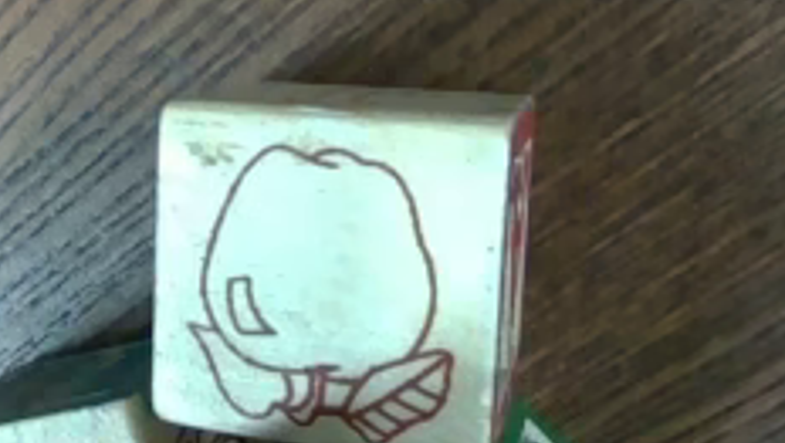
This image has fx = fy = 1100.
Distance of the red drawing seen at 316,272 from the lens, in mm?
92 millimetres or so.
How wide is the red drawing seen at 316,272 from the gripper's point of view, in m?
That'd be about 0.020 metres.
